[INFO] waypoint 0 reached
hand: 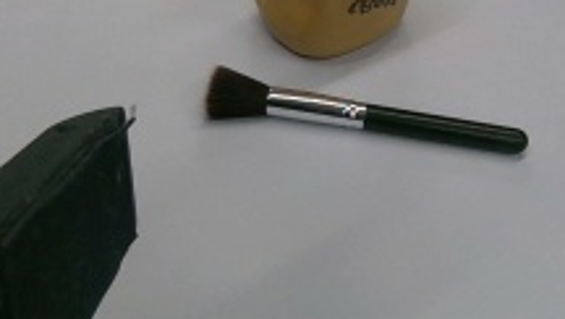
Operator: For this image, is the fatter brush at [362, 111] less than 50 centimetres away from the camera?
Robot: yes
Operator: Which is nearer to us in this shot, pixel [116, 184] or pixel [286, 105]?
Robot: pixel [116, 184]
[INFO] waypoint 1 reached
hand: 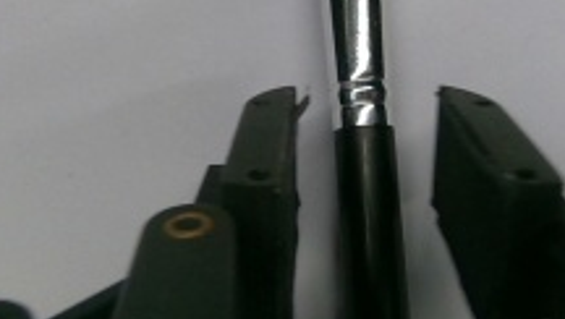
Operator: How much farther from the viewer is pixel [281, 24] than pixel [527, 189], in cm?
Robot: approx. 5.6 centimetres
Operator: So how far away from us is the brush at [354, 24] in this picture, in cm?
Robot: approx. 9.8 centimetres
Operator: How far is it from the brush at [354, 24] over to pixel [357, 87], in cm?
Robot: approx. 1.2 centimetres
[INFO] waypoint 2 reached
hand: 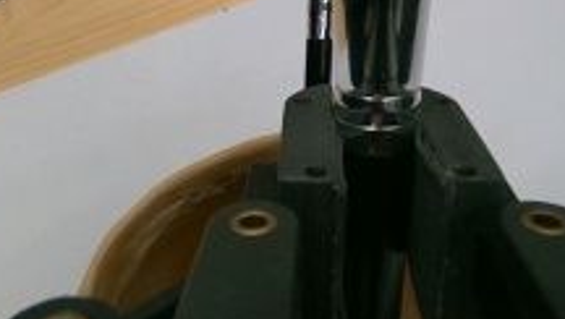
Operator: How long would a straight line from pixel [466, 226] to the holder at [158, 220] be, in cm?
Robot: approx. 5.7 centimetres
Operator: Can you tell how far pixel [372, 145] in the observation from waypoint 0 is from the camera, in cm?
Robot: approx. 25.9 centimetres
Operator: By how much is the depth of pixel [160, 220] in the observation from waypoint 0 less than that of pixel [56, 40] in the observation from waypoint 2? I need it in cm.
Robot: 5.7 centimetres
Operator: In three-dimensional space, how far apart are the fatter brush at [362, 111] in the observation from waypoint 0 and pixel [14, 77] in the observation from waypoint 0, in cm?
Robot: approx. 17.6 centimetres
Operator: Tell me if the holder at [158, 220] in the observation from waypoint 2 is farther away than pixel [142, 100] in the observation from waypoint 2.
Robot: no
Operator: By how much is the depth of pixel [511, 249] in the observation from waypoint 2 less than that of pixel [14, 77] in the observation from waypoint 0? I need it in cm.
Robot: 22.2 centimetres
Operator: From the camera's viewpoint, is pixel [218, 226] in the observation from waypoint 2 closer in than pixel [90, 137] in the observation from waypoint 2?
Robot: yes
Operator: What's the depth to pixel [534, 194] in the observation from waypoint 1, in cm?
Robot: approx. 6.9 centimetres
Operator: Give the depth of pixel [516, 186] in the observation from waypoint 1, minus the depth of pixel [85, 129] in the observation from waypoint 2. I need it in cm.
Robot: -16.3 centimetres
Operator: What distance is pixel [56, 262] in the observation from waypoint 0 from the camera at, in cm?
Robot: approx. 7.6 centimetres
